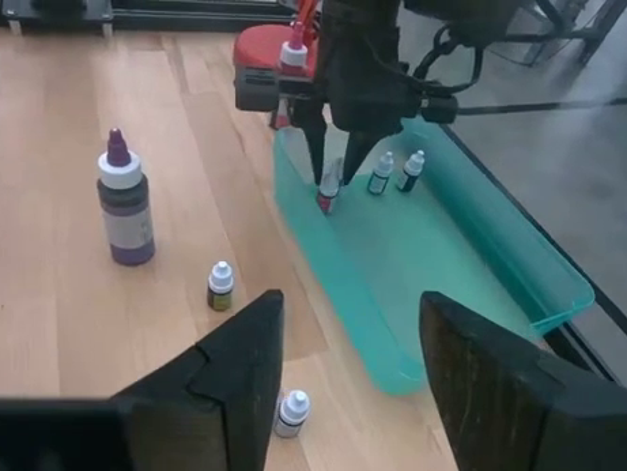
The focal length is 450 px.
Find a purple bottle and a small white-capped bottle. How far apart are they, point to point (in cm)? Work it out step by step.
Purple bottle: at (123, 184), depth ≈ 30.2 cm
Small white-capped bottle: at (294, 406), depth ≈ 27.4 cm
Gap in the image plane ≈ 18.4 cm
Depth gap = 30.2 - 27.4 = 2.8 cm
Straight-line distance = √(gap in the image plane² + depth gap²) = √(18.4² + 2.8²) = 18.6 cm
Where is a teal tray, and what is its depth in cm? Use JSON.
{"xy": [442, 238], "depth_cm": 45.3}
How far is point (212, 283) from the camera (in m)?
0.329
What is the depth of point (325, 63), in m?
0.331
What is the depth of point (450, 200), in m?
0.471
